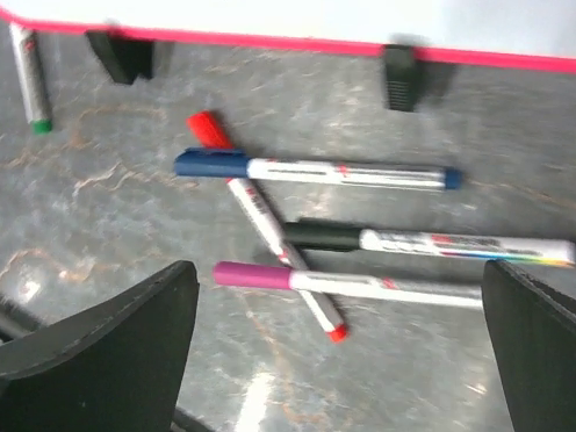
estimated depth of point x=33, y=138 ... 0.340 metres
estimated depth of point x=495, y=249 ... 0.210 metres
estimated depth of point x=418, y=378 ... 0.250 metres
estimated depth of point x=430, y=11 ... 0.178 metres
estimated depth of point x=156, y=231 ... 0.308 metres
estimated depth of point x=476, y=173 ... 0.218 metres
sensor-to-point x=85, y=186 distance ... 0.327 metres
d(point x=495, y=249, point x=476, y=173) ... 0.035 metres
